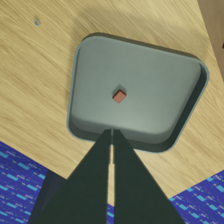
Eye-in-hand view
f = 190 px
### Under 57cm from the camera, the tray at pixel (145, 86)? Answer in JSON.
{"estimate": true}

### I'm wondering how far the nut at pixel (35, 23) is from the point at (201, 205). Report lengths in centimetres. Answer in JSON.
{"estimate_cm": 241.8}

### quick check: the point at (95, 137) or the point at (194, 9) closer to cam? Answer in JSON.
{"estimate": "point at (194, 9)"}

